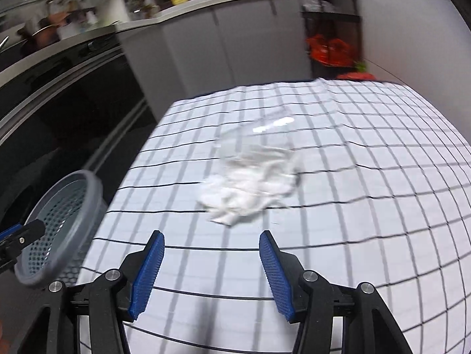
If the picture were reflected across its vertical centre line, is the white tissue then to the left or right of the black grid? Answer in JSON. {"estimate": "right"}
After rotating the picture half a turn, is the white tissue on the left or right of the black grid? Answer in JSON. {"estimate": "right"}
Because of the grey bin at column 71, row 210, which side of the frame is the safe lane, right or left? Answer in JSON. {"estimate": "right"}
